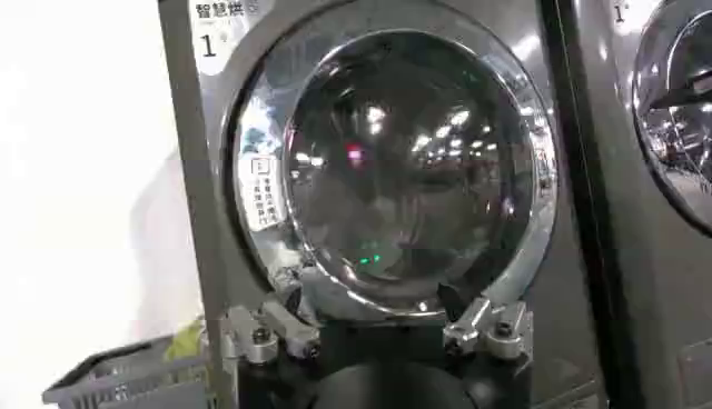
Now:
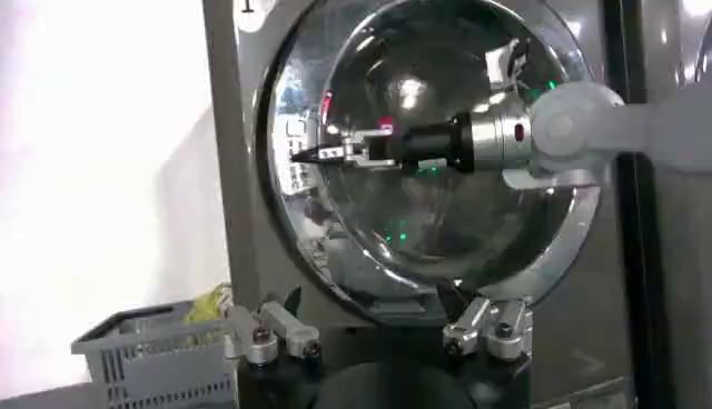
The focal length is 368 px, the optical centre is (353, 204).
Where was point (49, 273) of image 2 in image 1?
[16, 320]
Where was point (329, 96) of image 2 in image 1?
[292, 132]
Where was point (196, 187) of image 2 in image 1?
[170, 219]
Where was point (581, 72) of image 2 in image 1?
[528, 92]
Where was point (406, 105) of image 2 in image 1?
[372, 131]
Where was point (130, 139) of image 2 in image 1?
[99, 175]
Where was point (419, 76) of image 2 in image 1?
[383, 104]
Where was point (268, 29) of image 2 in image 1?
[230, 72]
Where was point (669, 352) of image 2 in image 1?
[633, 348]
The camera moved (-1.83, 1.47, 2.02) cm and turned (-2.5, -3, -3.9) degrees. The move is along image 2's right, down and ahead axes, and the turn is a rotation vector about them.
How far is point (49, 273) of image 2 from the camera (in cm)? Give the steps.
Match in image 1: (16, 320)
Lens distortion: small
With the camera's turn undone = (16, 320) rotated by (2.5, 3, 3.9) degrees = (47, 277)
Parallax in y = 277 - 273 = 4 px, too small to triangulate
Depth by eye ~ 121.5 cm
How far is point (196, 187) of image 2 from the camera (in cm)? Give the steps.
Match in image 1: (170, 219)
Lens distortion: small
With the camera's turn undone = (170, 219) rotated by (2.5, 3, 3.9) degrees = (193, 191)
Parallax in y = 191 - 187 = 4 px, too small to triangulate
Depth by eye ~ 128.4 cm
